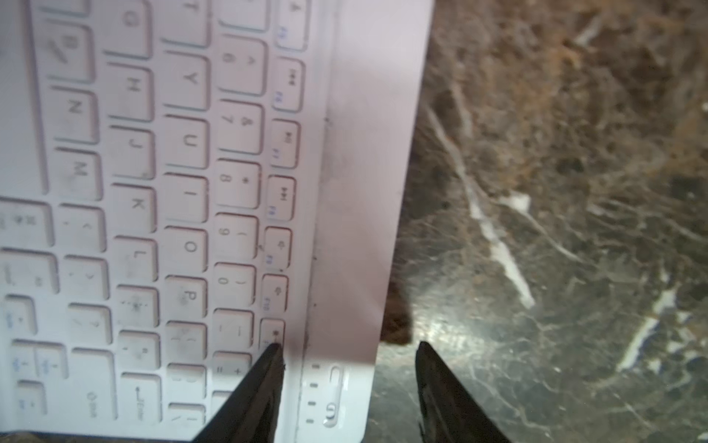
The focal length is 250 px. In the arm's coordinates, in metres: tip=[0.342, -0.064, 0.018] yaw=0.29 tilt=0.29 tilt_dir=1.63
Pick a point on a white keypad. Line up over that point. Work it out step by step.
White keypad: pixel (172, 192)
Where the gripper would land: (348, 352)
Error right in the picture ~ -0.055 m
Error up in the picture ~ 0.059 m
Picture right, in the arm's axes = (cos(yaw), sin(yaw)) = (cos(0.29), sin(0.29)) = (0.958, 0.286)
Picture up, in the arm's axes = (-sin(yaw), cos(yaw)) = (-0.286, 0.958)
Move = error right * picture right + error up * picture up = -0.055 * (0.958, 0.286) + 0.059 * (-0.286, 0.958) = (-0.070, 0.041) m
Target = tip + move = (0.342, -0.064) + (-0.070, 0.041) = (0.272, -0.023) m
Length of the move = sqrt((-0.070)**2 + 0.041**2) = 0.081 m
Lined up to begin with (within 0.02 m)? 0.081 >= 0.02, so no
